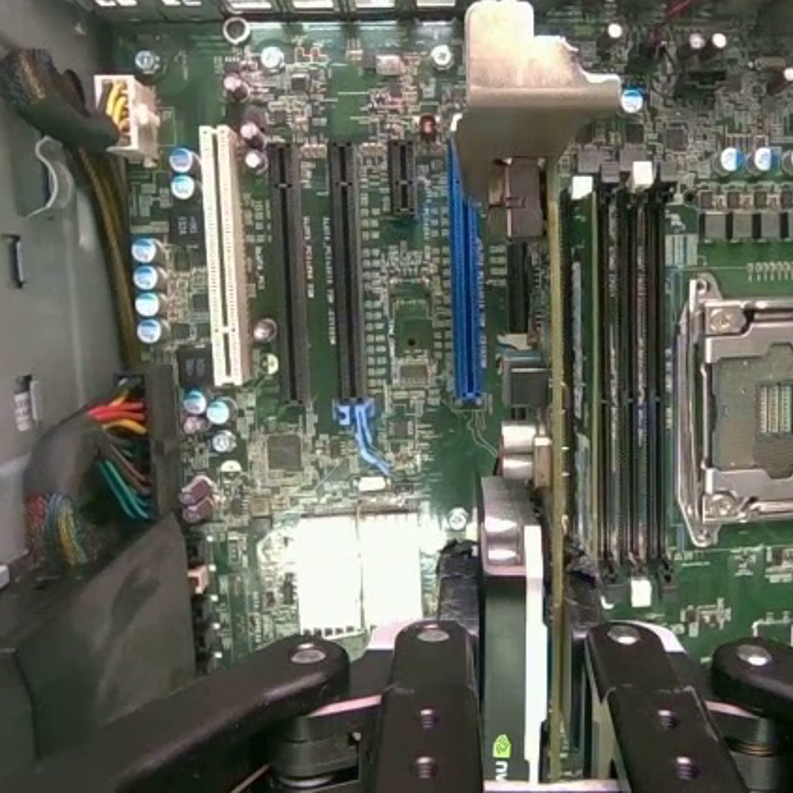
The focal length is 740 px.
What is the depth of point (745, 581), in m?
0.285
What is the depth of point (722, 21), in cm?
26.1
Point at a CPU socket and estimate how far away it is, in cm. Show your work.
Position in the image: (771, 371)
Opposite edges: (772, 300), (774, 520)
Size in the image = sqrt((774 - 772)**2 + (520 - 300)**2) = 220 px
Real size ~ 8.3 cm
Depth = focal length * real size / size in the image = 740 * 8.3 / 220 = 27.9 cm
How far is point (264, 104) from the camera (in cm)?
25.4
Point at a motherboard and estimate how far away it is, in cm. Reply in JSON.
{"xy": [337, 303], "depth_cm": 26.0}
